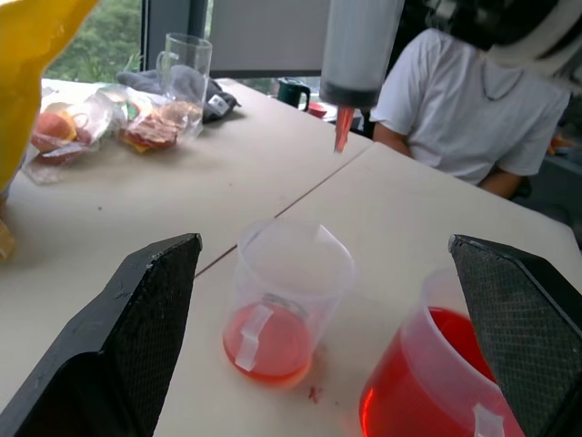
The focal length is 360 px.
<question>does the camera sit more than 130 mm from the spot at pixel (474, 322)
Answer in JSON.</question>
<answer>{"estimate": false}</answer>
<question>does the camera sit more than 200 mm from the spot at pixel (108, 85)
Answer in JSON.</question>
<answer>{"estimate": true}</answer>
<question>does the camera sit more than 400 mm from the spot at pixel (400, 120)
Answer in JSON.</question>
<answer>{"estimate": true}</answer>
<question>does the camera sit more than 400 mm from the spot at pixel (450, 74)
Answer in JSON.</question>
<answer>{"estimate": true}</answer>
